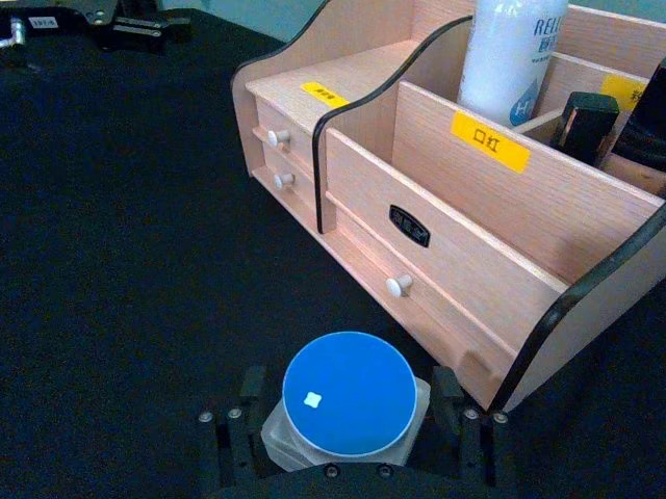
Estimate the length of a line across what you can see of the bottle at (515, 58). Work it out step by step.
Physical span: about 4.2 cm
Edges: (468, 48), (547, 65)
Span in pixels = sqrt((547 - 468)^2 + (65 - 48)^2) = 81 px
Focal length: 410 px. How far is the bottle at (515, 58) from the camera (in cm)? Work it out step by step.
Distance = focal length * physical span / span in pixels = 410 * 4.2 / 81 = 21.3 cm
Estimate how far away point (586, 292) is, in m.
0.143
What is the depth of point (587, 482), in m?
0.187
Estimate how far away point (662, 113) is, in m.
0.167
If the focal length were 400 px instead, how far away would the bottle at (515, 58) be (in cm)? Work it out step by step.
Distance = focal length * physical span / span in pixels = 400 * 4.2 / 81 = 20.7 cm
